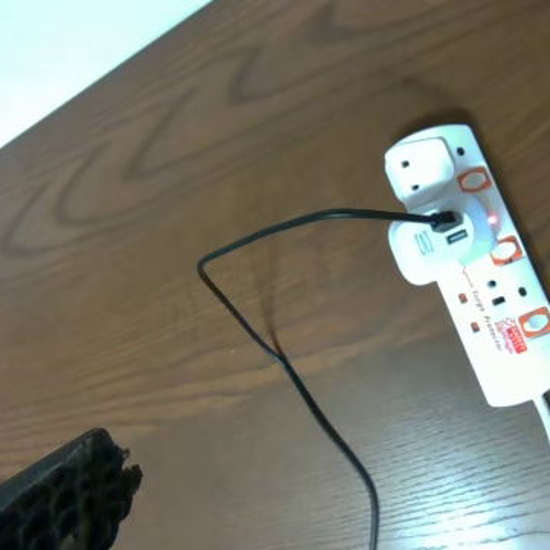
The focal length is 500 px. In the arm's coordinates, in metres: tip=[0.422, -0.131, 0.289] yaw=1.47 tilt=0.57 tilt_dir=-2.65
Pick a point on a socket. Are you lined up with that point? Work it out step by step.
Socket: pixel (439, 173)
Spot straight below the gripper: (481, 335)
Offset right in the image ≈ -0.029 m
Offset up in the image ≈ 0.116 m
Image right, in the arm's axes = (cos(yaw), sin(yaw)) = (cos(1.47), sin(1.47)) = (0.101, 0.995)
Image up, in the arm's axes = (-sin(yaw), cos(yaw)) = (-0.995, 0.101)
Move = offset right × image right + offset up × image up = -0.029 × (0.101, 0.995) + 0.116 × (-0.995, 0.101) = (-0.118, -0.017) m
Goal = tip + move = (0.422, -0.131) + (-0.118, -0.017) = (0.304, -0.148) m
Length of the move = √((-0.118)² + (-0.017)²) = 0.119 m
Lined up (within 0.02 m)? 0.119 ≥ 0.02, so no
